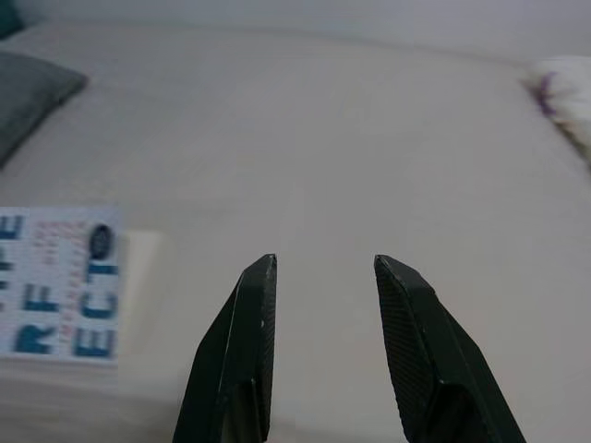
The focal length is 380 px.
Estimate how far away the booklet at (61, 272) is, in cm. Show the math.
Real span ≈ 14.9 cm
Edges: (61, 207), (61, 361)
Span in the image = 361 - 207 = 154 px
Distance from the camera = focal length × real span / span in the image = 380 × 14.9 / 154 = 36.8 cm
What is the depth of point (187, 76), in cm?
76.5
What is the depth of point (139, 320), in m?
0.383
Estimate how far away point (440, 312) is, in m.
0.079
